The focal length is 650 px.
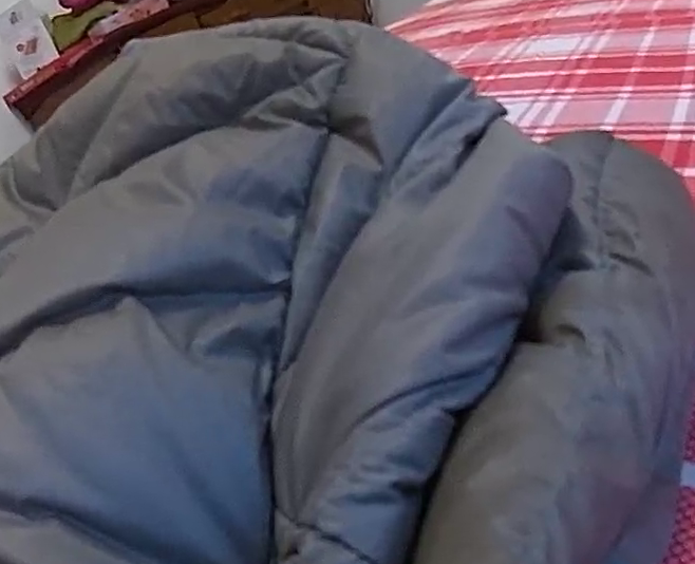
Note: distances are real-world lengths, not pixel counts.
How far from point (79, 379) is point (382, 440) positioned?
2.69 inches

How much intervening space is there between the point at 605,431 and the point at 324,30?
0.145 meters

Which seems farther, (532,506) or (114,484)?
(114,484)

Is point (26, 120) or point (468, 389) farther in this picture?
point (26, 120)

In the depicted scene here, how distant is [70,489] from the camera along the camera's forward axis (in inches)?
4.53

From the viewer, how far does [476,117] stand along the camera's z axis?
0.162m

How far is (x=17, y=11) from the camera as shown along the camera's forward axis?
1.650 metres

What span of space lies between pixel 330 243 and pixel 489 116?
53 mm

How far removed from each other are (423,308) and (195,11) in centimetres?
188.8

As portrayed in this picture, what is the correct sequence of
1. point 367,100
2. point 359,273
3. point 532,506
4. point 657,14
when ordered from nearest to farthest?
point 532,506
point 359,273
point 367,100
point 657,14

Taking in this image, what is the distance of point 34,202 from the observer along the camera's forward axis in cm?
21.4

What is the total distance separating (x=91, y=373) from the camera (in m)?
0.130

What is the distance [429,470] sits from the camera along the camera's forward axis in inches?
4.07

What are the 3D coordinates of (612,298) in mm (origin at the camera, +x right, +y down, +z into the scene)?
(50, 2, 118)

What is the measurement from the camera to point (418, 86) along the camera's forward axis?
0.558ft

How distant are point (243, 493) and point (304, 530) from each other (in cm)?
1.9

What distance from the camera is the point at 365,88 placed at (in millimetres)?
173

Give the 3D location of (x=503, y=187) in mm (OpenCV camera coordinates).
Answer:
(32, -21, 133)

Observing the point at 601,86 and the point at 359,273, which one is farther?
the point at 601,86

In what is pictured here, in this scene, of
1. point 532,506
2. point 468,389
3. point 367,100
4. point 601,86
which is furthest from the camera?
point 601,86

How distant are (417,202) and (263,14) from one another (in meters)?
2.014

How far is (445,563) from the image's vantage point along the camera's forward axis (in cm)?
8.6

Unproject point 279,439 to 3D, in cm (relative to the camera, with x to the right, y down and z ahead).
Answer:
(-1.4, 3.0, 12.4)
